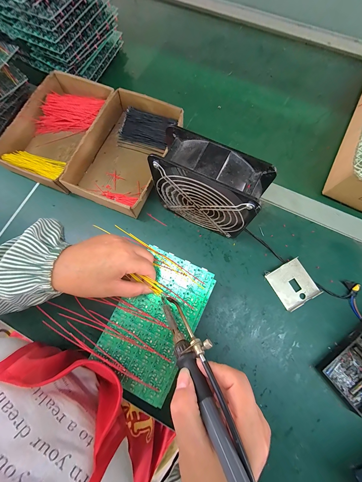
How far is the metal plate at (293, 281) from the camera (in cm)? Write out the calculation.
Edges: (281, 265), (306, 302)
True size ≈ 7.5 cm
Apparent size = √((306 - 281)² + (302 - 265)²) = 45 px
Focal length ≈ 200 px
Distance = focal length × true size / apparent size = 200 × 7.5 / 45 = 33.3 cm
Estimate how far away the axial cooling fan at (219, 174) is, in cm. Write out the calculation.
Edges: (147, 159), (260, 205)
True size ≈ 18.6 cm
Apparent size = √((260 - 147)² + (205 - 159)²) = 122 px
Distance = focal length × true size / apparent size = 200 × 18.6 / 122 = 30.5 cm
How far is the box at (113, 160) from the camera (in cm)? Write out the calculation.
Edges: (147, 95), (96, 203)
True size ≈ 23.0 cm
Apparent size = √((147 - 96)² + (203 - 95)²) = 119 px
Distance = focal length × true size / apparent size = 200 × 23.0 / 119 = 38.7 cm
